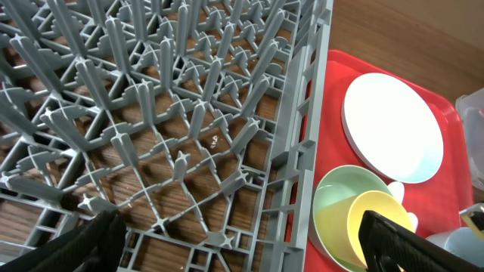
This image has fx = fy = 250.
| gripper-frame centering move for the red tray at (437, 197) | 30 centimetres right / 18 centimetres down |
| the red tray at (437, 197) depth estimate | 37 centimetres |
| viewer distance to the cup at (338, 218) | 24 centimetres |
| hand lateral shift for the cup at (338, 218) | 9 centimetres right |
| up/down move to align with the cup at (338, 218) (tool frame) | 10 centimetres down |
